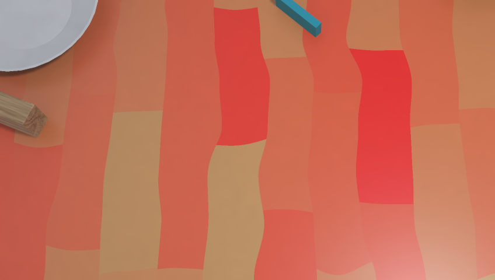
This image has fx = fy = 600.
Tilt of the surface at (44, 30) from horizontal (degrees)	0
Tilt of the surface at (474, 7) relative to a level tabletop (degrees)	0
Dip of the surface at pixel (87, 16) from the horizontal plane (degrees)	32
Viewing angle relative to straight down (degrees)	21
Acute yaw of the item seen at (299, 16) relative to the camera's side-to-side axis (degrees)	45
